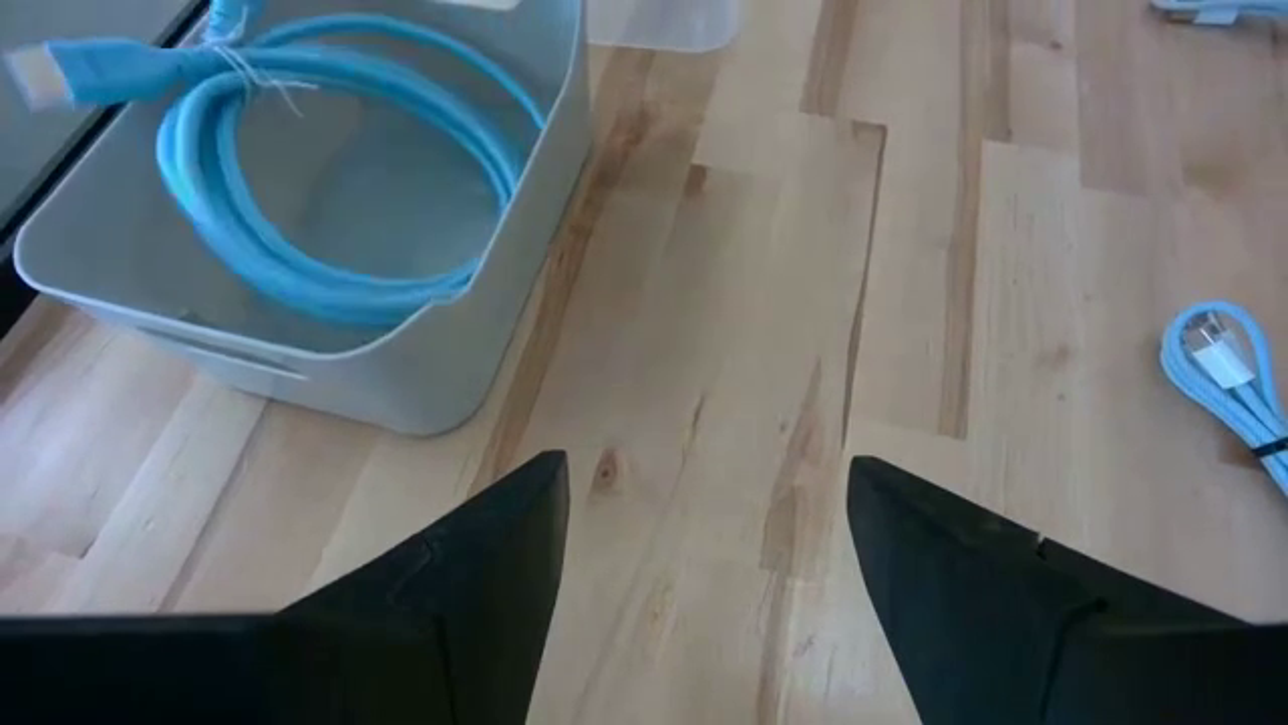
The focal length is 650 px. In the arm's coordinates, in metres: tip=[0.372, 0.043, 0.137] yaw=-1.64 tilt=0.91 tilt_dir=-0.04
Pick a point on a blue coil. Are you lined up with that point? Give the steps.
Blue coil: pixel (345, 202)
Going straight down, the gripper lands at: (695, 626)
Error right in the image ≈ -0.156 m
Error up in the image ≈ 0.185 m
Image right, in the arm's axes = (cos(yaw), sin(yaw)) = (cos(-1.64), sin(-1.64)) = (-0.069, -0.998)
Image up, in the arm's axes = (-sin(yaw), cos(yaw)) = (0.998, -0.069)
Move = error right * image right + error up * image up = -0.156 * (-0.069, -0.998) + 0.185 * (0.998, -0.069) = (0.195, 0.143) m
Goal = tip + move = (0.372, 0.043) + (0.195, 0.143) = (0.567, 0.186) m
Distance to move = sqrt(0.195^2 + 0.143^2) = 0.242 m
Lined up (within 0.02 m)? 0.242 >= 0.02, so no
